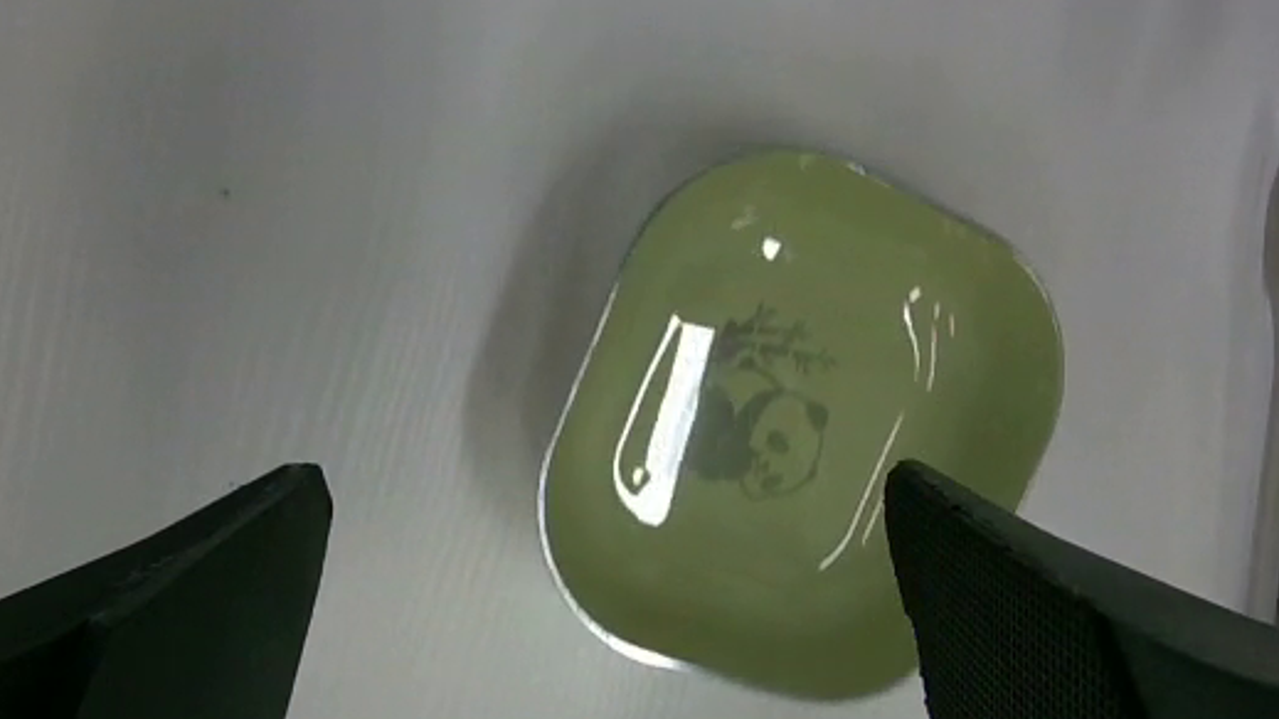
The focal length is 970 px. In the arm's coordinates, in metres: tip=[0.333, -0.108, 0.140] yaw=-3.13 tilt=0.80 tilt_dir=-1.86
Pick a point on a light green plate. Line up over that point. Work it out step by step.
Light green plate: at (807, 331)
Going straight down, the gripper lands at: (471, 382)
Gap right in the picture: about 0.101 m
Gap up in the picture: about 0.012 m
Picture right, in the arm's axes = (cos(yaw), sin(yaw)) = (cos(-3.13), sin(-3.13)) = (-1.000, -0.012)
Picture up, in the arm's axes = (-sin(yaw), cos(yaw)) = (0.012, -1.000)
Move = gap right * picture right + gap up * picture up = 0.101 * (-1.000, -0.012) + 0.012 * (0.012, -1.000) = (-0.101, -0.013) m
New position = tip + move = (0.333, -0.108) + (-0.101, -0.013) = (0.232, -0.121) m
Length of the move = sqrt((-0.101)^2 + (-0.013)^2) = 0.102 m
Lined up before the move (within 0.02 m)? 0.102 >= 0.02, so no
